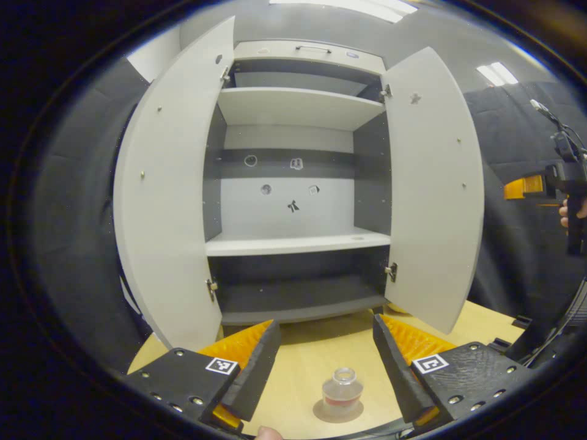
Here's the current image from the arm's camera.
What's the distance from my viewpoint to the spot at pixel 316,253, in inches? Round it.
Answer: 28
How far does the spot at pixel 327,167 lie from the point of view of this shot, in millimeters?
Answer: 717
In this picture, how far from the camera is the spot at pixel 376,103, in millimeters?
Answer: 459
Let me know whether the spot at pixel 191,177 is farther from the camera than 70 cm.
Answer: no
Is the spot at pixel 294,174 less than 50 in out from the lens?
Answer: yes
